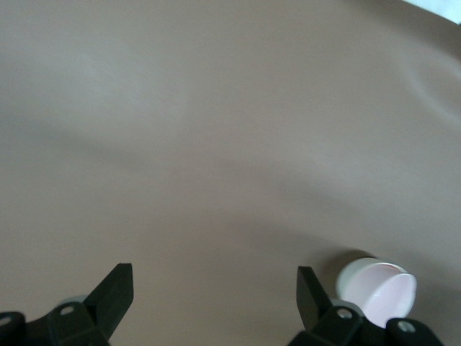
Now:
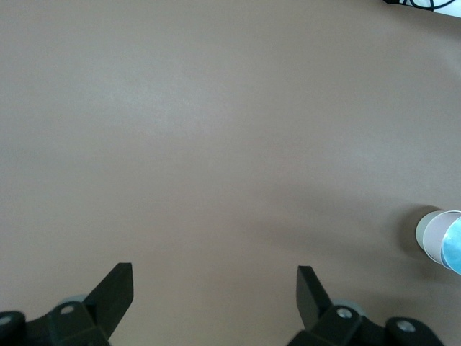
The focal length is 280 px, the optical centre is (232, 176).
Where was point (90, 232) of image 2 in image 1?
out of view
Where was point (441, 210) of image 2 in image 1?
[372, 257]
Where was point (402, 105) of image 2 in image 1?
[340, 116]
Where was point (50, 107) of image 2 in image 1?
out of view
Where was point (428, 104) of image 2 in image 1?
[373, 118]
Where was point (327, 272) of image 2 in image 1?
[223, 327]
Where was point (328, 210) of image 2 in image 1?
[230, 247]
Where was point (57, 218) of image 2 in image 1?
out of view
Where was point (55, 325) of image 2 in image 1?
on the gripper
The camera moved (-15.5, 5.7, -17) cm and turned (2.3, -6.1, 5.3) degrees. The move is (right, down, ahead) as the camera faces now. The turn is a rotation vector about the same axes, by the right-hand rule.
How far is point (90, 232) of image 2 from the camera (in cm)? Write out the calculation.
Same point in image 1: out of view, so can't triangulate
Estimated depth ≈ 63.8 cm
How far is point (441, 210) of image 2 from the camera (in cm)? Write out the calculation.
Same point in image 1: (372, 257)
Lens distortion: small
With the camera's turn undone = (372, 257) rotated by (-2.3, 6.1, -5.3) degrees = (422, 259)
Parallax in y = 259 - 210 = 49 px
Pixels from centre = 259 - 176 = 83 px
Depth = (focal length · move down - pixels from centre · move ahead) / parallax = (280 · 5.7 - 83 · (-17)) / 49 = (1596 - (-1411)) / 49 = 3007 / 49 = 61.4 cm
